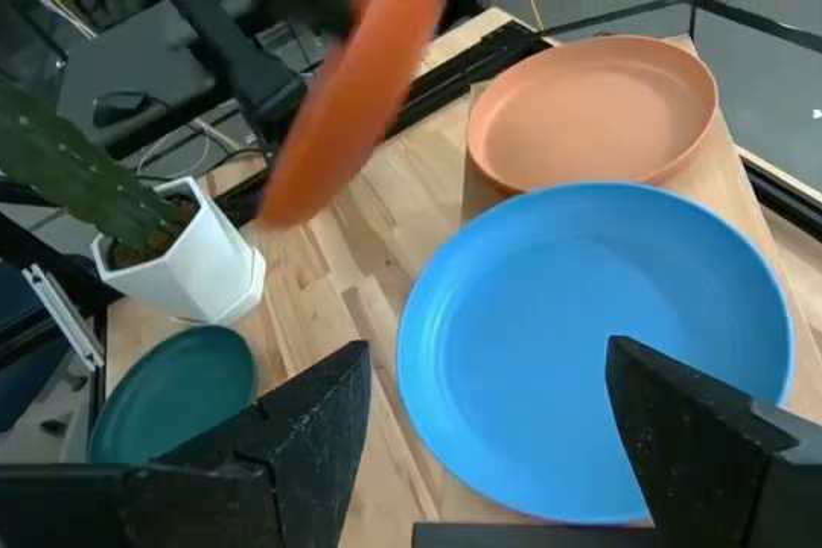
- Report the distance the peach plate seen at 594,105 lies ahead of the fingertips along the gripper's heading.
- 33.8 centimetres
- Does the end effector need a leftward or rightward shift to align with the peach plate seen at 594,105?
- right
